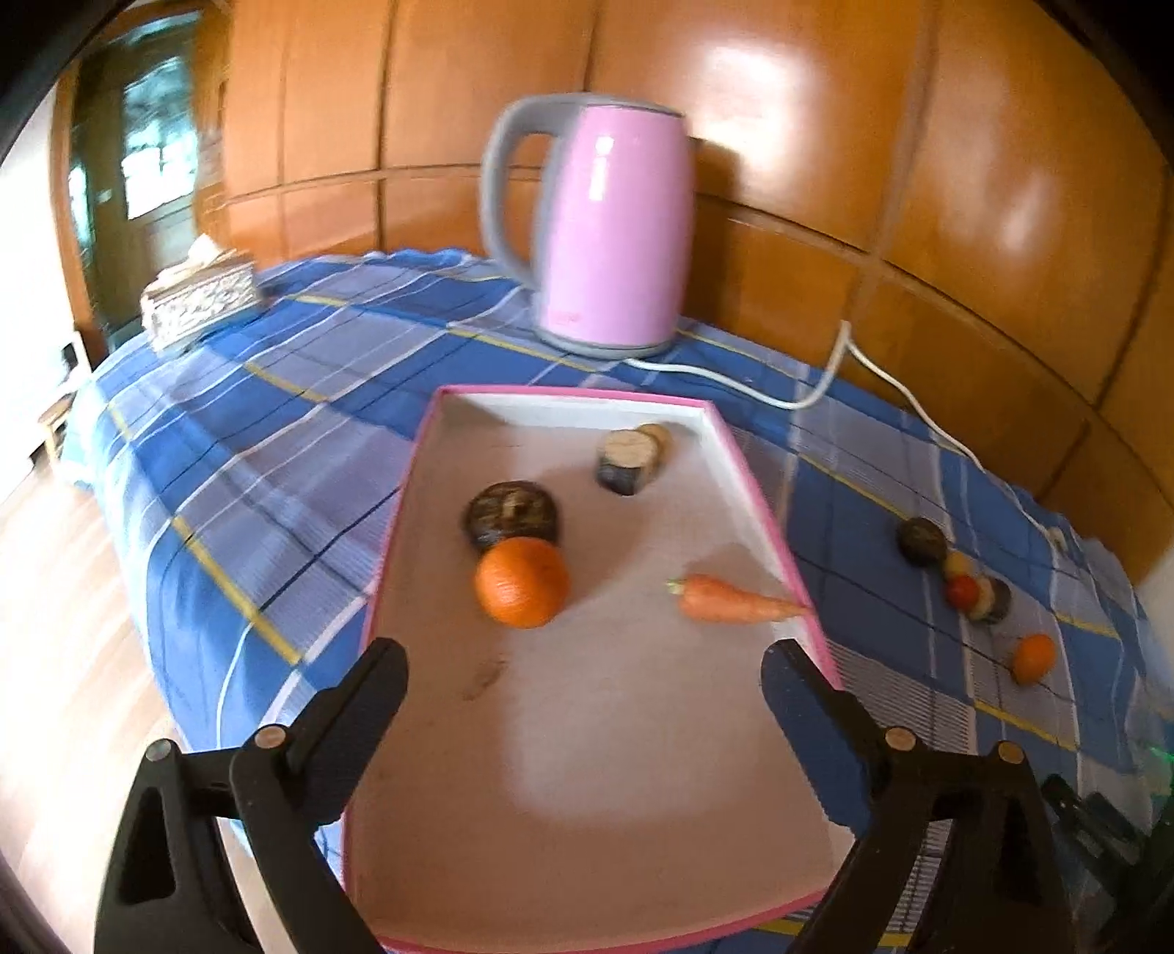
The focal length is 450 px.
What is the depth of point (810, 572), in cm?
24.2
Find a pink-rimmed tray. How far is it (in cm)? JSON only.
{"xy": [756, 499], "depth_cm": 23.5}
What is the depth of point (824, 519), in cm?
27.8
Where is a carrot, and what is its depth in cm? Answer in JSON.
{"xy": [734, 604], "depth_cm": 19.3}
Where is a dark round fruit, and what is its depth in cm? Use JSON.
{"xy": [512, 512], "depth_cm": 20.8}
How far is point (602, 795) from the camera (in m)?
0.145
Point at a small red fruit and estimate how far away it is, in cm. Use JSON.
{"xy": [963, 589], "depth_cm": 23.2}
